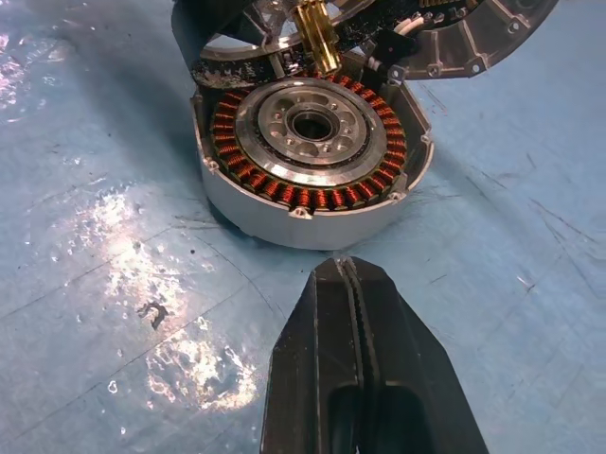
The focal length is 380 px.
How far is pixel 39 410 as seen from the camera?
116mm

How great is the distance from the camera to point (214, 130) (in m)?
0.145

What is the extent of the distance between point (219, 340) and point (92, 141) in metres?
0.104

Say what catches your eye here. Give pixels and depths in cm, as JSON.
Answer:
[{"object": "motor housing", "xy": [312, 155], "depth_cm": 14.3}]

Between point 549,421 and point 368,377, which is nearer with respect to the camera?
point 368,377

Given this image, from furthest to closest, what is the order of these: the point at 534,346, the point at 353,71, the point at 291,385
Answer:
the point at 353,71 → the point at 534,346 → the point at 291,385

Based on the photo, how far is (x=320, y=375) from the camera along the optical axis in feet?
0.197

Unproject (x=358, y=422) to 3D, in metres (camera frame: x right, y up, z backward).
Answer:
(0.011, -0.034, -0.064)

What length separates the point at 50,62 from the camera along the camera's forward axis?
181 mm

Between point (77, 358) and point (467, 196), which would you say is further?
point (467, 196)

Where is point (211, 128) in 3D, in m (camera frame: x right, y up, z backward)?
(-0.033, 0.039, -0.146)

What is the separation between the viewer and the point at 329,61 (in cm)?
13.3

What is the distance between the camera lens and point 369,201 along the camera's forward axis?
0.141 meters

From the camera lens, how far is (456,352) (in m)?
0.145

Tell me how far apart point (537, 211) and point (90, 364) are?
20.5 cm

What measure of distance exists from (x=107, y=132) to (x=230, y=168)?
0.229ft

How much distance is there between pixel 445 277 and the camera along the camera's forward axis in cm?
15.9

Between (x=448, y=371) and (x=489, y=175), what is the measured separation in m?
0.156
